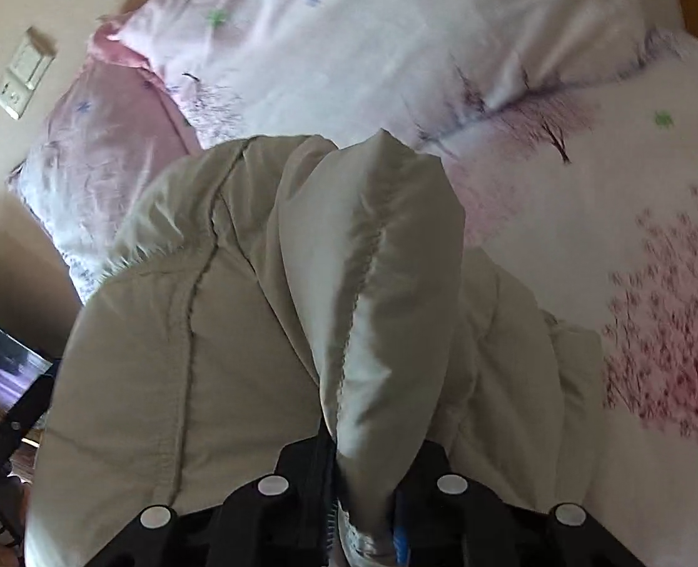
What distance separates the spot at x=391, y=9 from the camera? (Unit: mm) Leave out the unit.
261
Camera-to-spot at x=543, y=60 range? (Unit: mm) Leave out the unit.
269
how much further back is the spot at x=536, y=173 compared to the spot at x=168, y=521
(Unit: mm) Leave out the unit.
215
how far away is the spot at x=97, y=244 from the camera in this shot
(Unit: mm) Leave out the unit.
531
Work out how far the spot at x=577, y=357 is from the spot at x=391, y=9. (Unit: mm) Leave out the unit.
292
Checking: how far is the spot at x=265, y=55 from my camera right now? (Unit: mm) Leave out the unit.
325
